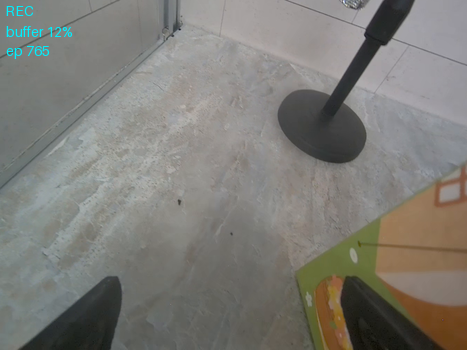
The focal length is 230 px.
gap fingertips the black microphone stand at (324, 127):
23.3 cm
